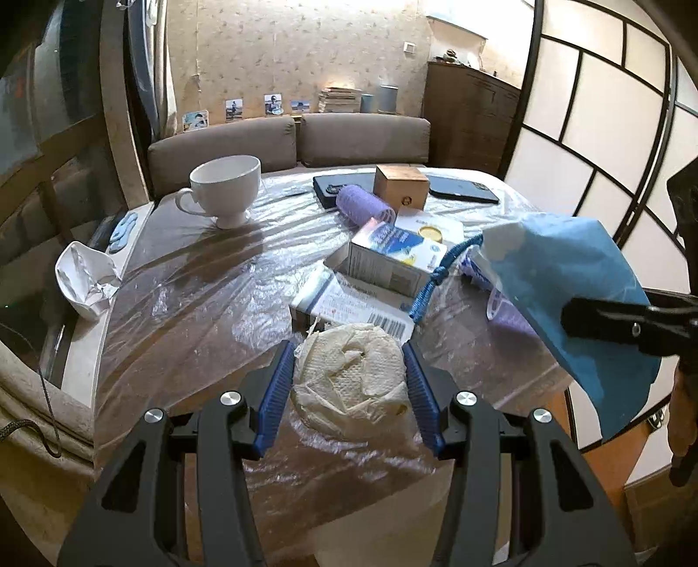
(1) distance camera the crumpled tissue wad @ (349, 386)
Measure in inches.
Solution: 4.0 inches.
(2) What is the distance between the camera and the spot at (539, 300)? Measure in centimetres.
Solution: 11.0 centimetres.
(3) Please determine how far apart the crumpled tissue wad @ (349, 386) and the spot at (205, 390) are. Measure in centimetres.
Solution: 11.9 centimetres.
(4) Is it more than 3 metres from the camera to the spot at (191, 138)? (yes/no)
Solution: No.
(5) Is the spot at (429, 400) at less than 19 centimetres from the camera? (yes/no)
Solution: Yes.
